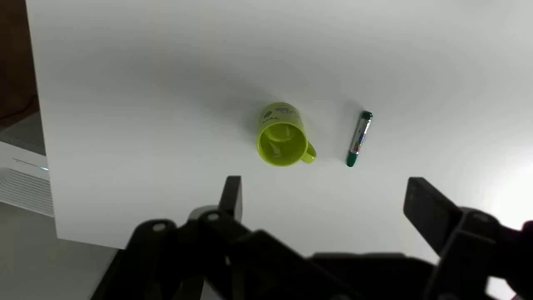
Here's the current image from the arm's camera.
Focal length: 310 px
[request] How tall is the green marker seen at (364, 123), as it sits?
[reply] 16 mm
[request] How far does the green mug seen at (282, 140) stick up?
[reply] 100 mm
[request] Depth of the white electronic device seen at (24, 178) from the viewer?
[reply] 1136 mm
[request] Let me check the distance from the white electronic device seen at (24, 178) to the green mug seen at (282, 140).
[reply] 1083 mm
